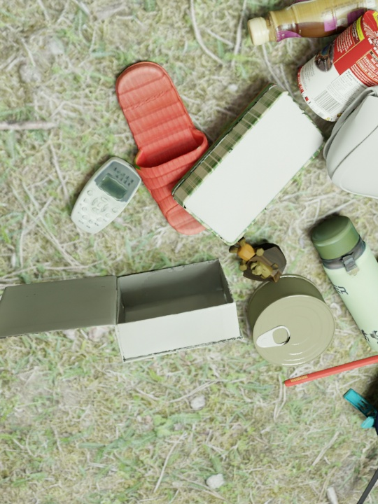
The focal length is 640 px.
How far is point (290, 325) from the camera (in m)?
0.963
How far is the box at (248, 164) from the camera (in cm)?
86.1
